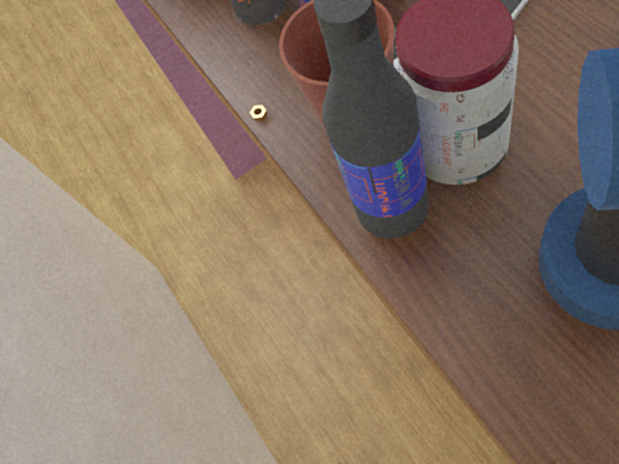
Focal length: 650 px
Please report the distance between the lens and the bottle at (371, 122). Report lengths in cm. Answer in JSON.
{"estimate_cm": 38.0}
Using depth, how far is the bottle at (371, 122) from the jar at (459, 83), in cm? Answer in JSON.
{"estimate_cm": 6.8}
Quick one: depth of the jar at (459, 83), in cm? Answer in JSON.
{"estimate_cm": 40.3}
